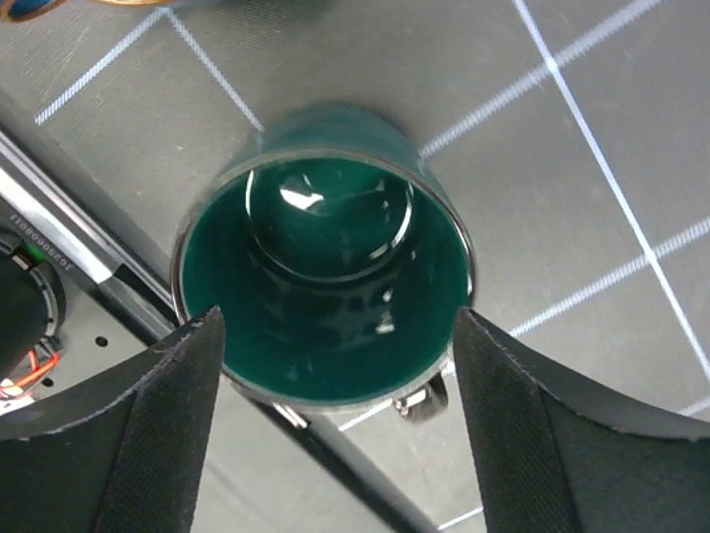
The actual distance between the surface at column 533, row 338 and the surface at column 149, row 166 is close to 20.0 centimetres.
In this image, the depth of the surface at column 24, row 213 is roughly 22.7 centimetres.
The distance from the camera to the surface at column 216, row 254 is 18.3 centimetres.
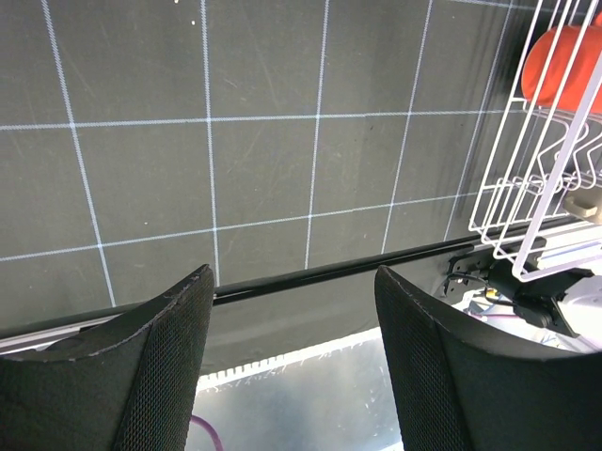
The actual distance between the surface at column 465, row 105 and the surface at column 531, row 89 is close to 6.7 centimetres.
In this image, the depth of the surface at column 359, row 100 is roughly 36.7 centimetres.
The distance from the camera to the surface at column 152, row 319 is 9.0 centimetres.
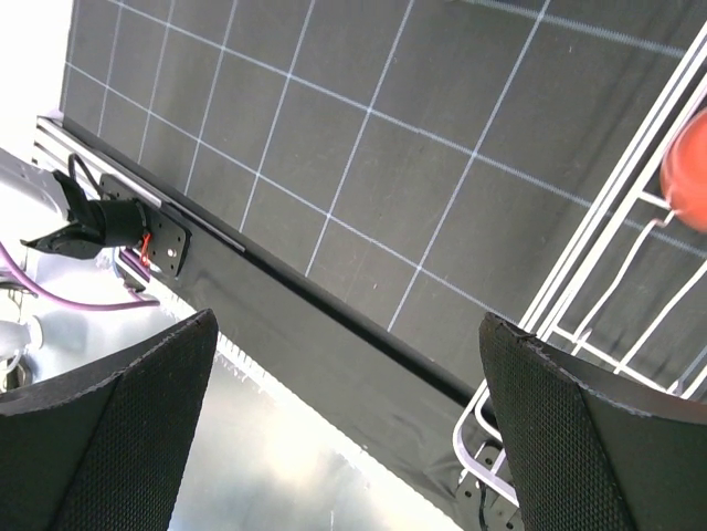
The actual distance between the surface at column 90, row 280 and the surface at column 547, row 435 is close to 74.5 centimetres.
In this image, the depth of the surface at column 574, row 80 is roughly 31.2 centimetres.
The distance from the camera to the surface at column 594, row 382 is 8.5 centimetres.
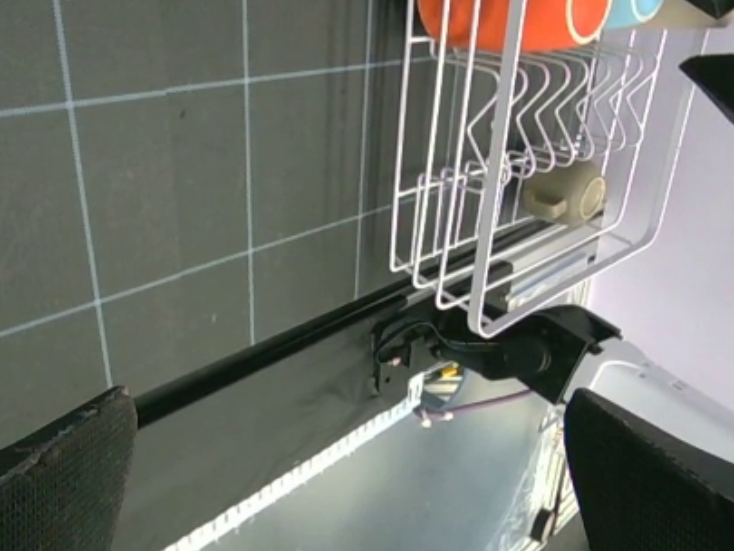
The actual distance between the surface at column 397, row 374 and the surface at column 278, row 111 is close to 27.4 centimetres.
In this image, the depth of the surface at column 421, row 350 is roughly 64.3 centimetres.
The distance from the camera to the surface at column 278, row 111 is 44.8 centimetres.
